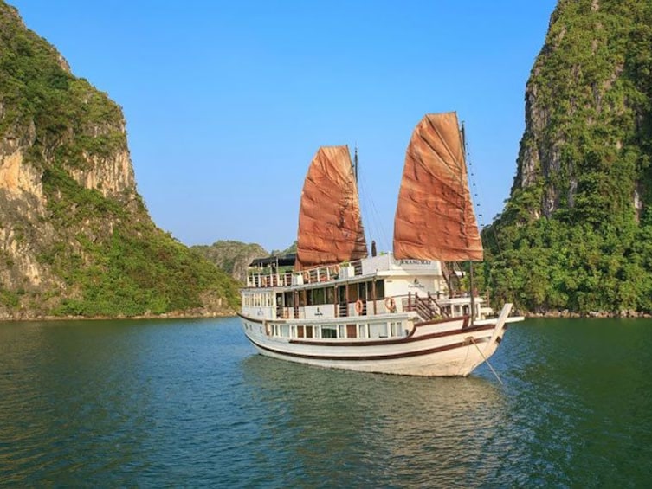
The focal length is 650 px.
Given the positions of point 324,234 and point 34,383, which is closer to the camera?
point 34,383

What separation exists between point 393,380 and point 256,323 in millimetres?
14741

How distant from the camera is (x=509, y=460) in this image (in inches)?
653

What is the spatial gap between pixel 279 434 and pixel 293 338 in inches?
625

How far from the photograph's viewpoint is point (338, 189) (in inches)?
1557

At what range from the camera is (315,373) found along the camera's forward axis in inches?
1257

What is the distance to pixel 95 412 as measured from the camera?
78.1 feet

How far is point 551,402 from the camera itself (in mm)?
23411

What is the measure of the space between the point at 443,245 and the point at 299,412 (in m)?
11.5

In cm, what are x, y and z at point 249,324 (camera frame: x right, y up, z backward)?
(-504, -533, -4290)

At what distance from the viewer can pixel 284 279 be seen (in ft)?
127

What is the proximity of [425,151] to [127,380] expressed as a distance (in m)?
18.2

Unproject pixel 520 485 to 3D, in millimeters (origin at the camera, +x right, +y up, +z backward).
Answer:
(4504, -5560, -14856)

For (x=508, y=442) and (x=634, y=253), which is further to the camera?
(x=634, y=253)

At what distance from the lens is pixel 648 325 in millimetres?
55874

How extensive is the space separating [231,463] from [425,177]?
17.9 metres

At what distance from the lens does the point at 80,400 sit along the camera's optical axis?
26.1 meters

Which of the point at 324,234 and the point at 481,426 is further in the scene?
the point at 324,234

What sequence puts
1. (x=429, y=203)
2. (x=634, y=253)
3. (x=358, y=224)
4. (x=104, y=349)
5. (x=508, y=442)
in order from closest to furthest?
(x=508, y=442) < (x=429, y=203) < (x=358, y=224) < (x=104, y=349) < (x=634, y=253)

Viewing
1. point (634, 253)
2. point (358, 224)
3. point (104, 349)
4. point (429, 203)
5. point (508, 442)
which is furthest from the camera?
point (634, 253)

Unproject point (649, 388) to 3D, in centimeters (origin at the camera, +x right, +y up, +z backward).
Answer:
(1280, -568, -2532)

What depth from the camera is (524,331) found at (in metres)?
56.8

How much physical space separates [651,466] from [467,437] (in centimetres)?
491
